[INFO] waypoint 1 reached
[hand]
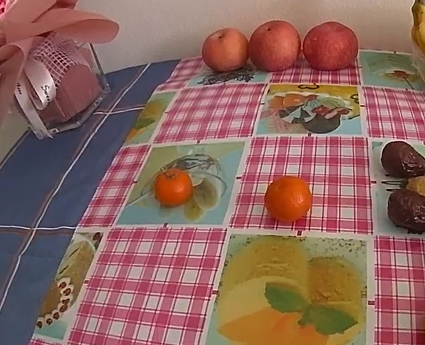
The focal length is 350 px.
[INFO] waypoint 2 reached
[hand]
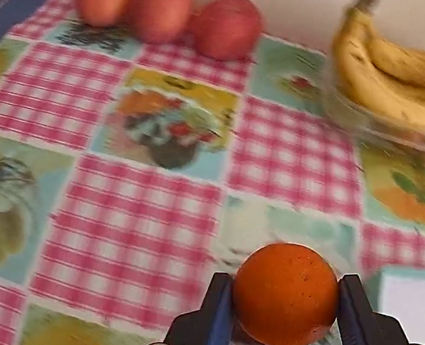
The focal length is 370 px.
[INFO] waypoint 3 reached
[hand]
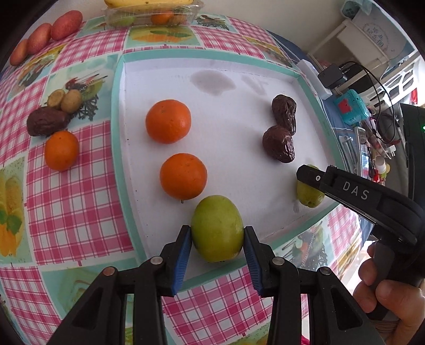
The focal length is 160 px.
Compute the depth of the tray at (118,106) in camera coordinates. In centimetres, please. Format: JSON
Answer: {"answer_cm": 11.5}
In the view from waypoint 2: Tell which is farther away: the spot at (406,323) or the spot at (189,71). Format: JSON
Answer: {"answer": "spot at (189,71)"}
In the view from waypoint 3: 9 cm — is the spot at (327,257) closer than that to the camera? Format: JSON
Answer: {"answer": false}
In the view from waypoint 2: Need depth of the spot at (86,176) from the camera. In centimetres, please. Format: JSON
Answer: {"answer_cm": 29.1}
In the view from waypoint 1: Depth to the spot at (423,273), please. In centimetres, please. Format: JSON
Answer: {"answer_cm": 22.2}
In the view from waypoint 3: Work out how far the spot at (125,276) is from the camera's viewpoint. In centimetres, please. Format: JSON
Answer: {"answer_cm": 6.6}
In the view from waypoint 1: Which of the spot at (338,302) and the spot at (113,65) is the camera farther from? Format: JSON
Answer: {"answer": "spot at (113,65)"}
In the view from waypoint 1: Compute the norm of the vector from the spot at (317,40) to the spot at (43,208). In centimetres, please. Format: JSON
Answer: {"answer_cm": 41.5}
